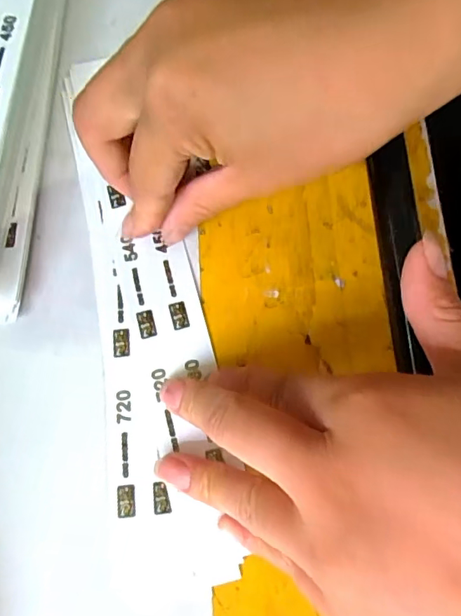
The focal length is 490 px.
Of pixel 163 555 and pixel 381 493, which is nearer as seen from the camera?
pixel 381 493

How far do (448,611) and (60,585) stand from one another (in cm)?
14.8

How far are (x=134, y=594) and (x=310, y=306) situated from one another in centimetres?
13.6

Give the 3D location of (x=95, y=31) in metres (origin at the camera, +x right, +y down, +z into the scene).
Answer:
(-0.072, -0.147, 0.274)

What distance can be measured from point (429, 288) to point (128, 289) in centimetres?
12.9

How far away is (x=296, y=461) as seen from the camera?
139 mm

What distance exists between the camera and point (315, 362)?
0.209 meters

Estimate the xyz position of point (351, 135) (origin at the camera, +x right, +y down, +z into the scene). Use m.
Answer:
(0.040, -0.057, 0.163)

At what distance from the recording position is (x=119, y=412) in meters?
0.209

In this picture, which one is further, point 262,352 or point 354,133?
point 262,352

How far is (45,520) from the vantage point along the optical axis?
201 millimetres

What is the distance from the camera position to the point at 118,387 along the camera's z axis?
212 mm

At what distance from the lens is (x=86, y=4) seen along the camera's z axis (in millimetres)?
277

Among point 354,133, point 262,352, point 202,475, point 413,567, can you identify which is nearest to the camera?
point 413,567

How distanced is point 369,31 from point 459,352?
10.4cm

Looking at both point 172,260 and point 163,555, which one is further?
point 172,260

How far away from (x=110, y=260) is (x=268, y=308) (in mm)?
75

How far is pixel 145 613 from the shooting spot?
0.618ft

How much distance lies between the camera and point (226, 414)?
0.520 feet

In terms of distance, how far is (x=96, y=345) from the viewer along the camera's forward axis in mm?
219

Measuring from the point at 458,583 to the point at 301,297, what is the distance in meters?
0.130

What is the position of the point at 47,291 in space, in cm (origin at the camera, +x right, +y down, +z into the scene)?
(-8.2, -0.7, 22.8)

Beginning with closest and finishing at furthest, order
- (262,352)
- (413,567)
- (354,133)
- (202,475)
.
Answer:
(413,567), (354,133), (202,475), (262,352)
